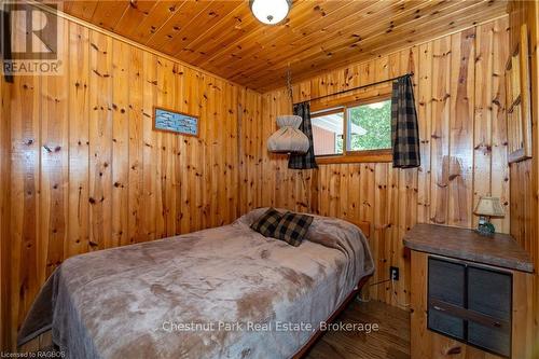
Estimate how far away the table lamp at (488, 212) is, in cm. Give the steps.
Edges: (489, 196), (489, 234)
Actual size ≈ 29.4 cm
Size in the image = 234 − 196 = 38 px
Focal length ≈ 230 px
Distance from the camera = focal length × actual size ÷ size in the image = 230 × 29.4 ÷ 38 = 177.9 cm
